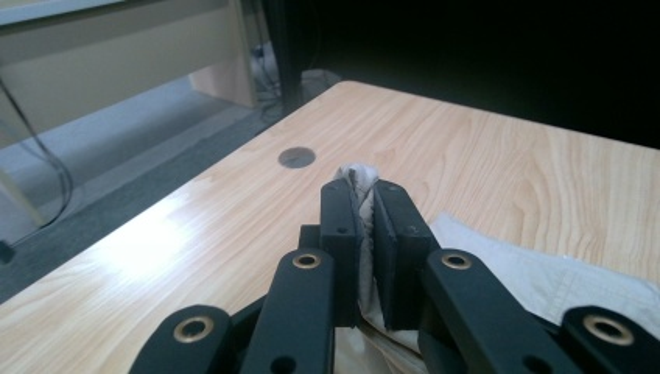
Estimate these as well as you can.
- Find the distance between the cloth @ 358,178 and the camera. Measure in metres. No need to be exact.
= 0.13
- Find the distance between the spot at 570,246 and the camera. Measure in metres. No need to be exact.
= 0.32
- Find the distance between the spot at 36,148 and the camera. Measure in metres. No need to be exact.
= 1.27
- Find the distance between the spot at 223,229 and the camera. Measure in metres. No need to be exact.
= 0.35
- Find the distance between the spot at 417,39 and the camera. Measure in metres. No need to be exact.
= 1.06
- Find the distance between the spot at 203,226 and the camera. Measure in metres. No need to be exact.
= 0.36
